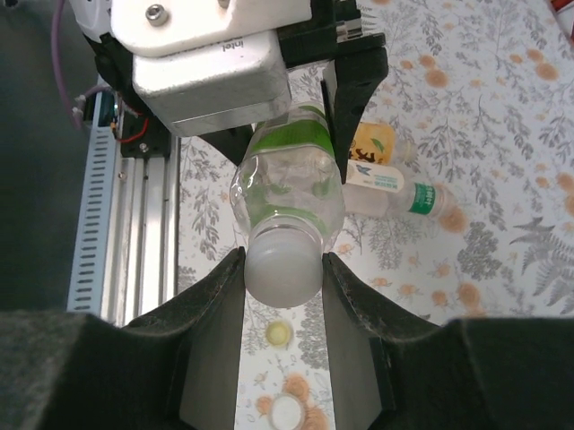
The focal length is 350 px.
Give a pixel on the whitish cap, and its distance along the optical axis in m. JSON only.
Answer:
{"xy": [282, 263], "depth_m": 0.137}

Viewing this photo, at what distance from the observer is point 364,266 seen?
465 millimetres

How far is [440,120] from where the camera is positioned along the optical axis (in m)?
0.566

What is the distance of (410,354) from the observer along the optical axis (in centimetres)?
4.7

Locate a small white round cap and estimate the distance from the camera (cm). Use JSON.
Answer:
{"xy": [287, 413], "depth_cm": 39.3}

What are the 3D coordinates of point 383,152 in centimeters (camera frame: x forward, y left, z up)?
(47.6, -12.8, 8.2)

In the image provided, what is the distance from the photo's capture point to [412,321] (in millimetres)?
77

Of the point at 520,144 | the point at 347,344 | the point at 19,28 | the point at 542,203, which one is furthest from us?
the point at 19,28

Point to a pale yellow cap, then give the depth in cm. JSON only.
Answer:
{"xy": [279, 334], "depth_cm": 42.7}

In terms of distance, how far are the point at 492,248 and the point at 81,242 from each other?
1.823ft

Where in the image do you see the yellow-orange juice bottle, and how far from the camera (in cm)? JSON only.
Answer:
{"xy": [372, 144], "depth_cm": 47.4}

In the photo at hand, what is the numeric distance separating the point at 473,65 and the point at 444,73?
60mm

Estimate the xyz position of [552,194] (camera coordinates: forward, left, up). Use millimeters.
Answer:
(519, -391, 28)

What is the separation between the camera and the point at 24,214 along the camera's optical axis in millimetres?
476

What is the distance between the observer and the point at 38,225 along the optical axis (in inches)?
18.53

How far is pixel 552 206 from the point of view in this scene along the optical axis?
51.1cm

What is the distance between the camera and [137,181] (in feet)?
1.647

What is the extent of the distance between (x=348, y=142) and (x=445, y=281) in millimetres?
330

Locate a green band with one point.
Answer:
(422, 198)

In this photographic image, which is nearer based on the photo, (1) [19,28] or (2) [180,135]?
(2) [180,135]

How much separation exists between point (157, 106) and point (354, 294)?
76mm

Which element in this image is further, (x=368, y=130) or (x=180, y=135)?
(x=368, y=130)
